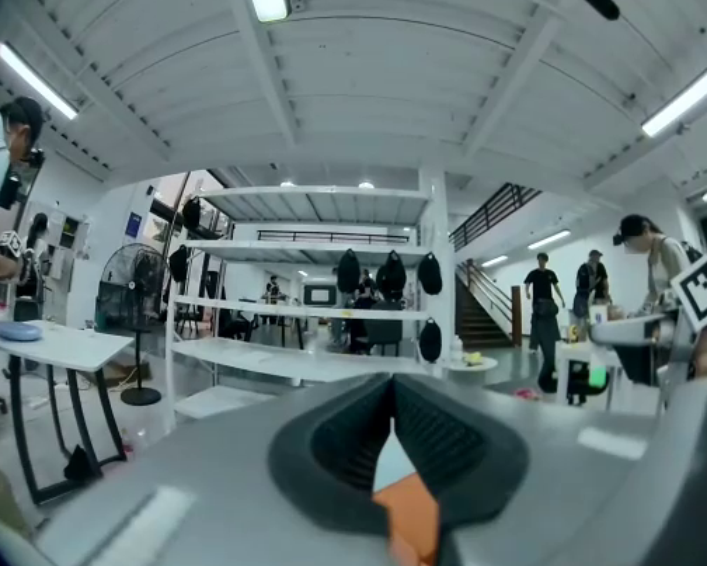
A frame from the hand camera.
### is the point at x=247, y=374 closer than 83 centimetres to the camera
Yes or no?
no

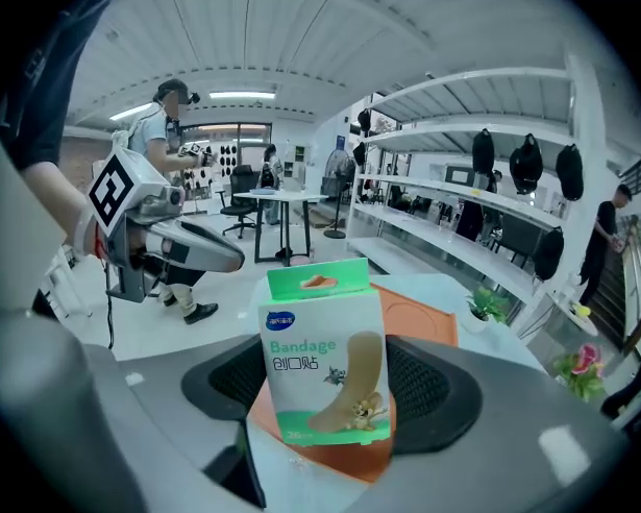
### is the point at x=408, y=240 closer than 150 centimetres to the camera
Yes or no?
no

